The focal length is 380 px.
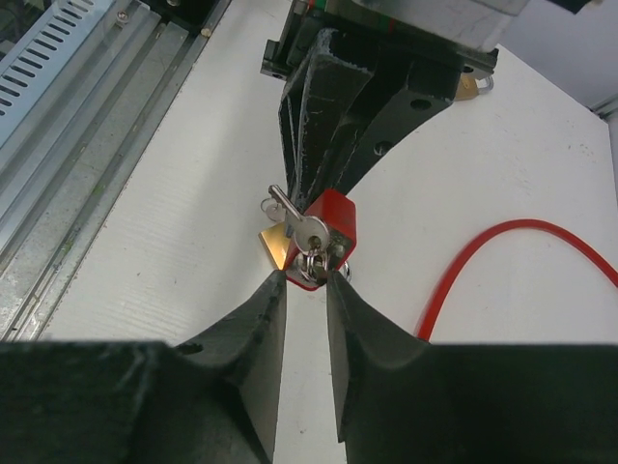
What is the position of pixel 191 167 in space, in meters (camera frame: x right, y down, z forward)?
(-0.109, -0.062, 0.346)

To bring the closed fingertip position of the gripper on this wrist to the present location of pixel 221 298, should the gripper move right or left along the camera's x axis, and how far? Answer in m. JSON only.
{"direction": "left", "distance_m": 0.075}

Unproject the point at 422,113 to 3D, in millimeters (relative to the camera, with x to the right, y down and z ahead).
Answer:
(45, -48, 149)

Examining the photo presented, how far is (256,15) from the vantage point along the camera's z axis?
43.5 cm

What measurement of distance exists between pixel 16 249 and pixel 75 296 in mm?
54

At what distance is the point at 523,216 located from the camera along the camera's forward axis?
0.531 metres

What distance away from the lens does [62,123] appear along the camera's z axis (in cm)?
31.3

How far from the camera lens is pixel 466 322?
1.403 ft

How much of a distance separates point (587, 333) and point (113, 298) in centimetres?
58.5

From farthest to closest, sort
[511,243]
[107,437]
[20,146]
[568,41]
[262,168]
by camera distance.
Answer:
[568,41]
[511,243]
[262,168]
[20,146]
[107,437]

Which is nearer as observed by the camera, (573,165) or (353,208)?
(353,208)

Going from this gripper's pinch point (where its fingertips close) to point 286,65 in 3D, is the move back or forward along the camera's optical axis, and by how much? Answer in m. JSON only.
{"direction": "forward", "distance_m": 0.048}

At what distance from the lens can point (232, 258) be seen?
13.23 inches

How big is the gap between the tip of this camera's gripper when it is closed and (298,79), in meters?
0.093

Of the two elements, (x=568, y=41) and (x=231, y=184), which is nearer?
(x=231, y=184)

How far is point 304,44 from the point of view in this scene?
0.149 meters

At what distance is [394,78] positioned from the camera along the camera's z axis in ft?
0.460

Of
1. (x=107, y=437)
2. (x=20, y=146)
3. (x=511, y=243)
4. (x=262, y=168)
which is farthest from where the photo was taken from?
(x=511, y=243)

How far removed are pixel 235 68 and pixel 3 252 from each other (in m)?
0.271

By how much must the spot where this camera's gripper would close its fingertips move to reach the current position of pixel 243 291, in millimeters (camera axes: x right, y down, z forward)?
(-57, 32, 182)

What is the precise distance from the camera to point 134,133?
0.336 metres

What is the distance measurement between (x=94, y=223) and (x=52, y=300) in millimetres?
65

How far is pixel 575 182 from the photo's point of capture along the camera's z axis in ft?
2.019

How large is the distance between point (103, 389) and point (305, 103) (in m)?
0.139

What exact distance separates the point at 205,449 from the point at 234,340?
2.9 cm

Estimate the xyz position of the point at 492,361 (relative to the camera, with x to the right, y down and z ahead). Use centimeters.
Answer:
(1.6, 1.1, 3.4)

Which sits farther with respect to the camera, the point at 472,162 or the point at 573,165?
the point at 573,165
